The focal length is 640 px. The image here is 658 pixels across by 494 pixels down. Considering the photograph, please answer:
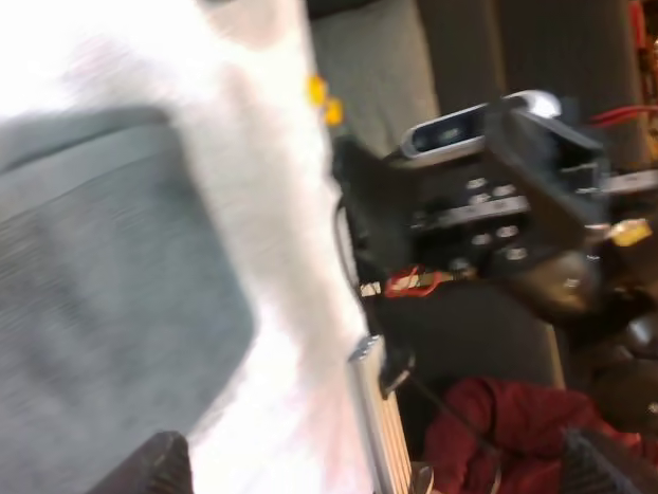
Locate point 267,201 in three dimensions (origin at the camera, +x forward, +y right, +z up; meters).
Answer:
(0.480, -0.046, 0.034)

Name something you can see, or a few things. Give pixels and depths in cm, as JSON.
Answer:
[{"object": "towel", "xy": [99, 311], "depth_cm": 26.9}]

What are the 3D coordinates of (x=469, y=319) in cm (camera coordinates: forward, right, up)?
(122.1, 26.7, -13.9)

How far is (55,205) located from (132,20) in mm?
133

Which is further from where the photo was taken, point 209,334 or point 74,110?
point 209,334

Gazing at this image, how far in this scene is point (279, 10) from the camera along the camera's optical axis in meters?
0.59

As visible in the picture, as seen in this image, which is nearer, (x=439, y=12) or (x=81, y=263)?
(x=81, y=263)

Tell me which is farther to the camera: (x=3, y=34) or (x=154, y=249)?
(x=154, y=249)

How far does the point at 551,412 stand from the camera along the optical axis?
99.1 centimetres

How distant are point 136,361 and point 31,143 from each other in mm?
98

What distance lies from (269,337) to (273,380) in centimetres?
2.9

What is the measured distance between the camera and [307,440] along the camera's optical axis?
1.546 feet

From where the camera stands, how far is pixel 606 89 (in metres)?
1.30

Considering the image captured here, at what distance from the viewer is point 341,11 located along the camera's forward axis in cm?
121.4

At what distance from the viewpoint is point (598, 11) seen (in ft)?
4.17

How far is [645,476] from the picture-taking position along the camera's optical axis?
77 mm

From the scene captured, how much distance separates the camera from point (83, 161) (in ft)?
0.91

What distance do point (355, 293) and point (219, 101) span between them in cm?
27.5
